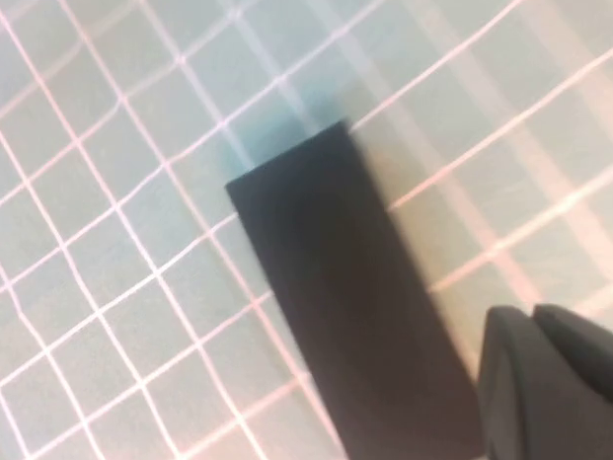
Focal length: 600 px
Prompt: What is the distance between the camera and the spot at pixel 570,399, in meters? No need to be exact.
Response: 0.08 m.

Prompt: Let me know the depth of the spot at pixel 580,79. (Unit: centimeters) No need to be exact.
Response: 30 cm.

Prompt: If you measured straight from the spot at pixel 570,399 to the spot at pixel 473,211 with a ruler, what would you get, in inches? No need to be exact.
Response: 9 in.

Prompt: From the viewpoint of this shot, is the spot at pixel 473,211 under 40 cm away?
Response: Yes.

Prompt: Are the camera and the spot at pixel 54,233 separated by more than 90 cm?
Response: No.

